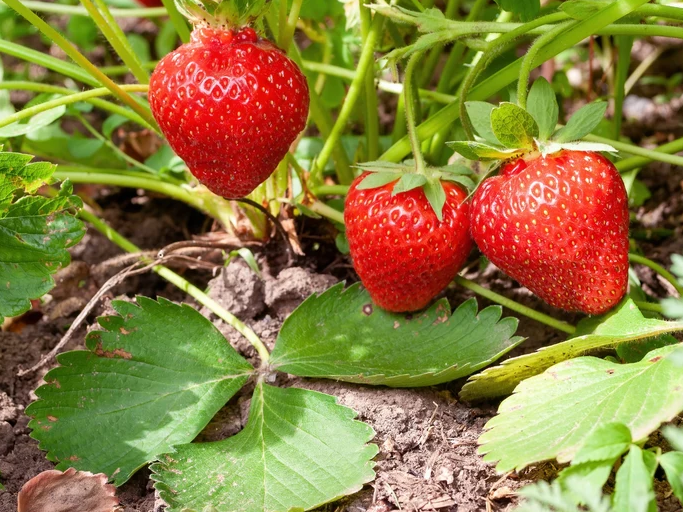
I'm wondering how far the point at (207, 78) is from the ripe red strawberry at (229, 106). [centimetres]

0.8 centimeters

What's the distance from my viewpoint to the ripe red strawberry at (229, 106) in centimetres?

31.6 centimeters

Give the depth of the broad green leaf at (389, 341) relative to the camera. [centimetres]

33.6 centimeters

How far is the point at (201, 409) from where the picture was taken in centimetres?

32.5 centimeters

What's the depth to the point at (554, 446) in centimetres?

28.3 centimeters

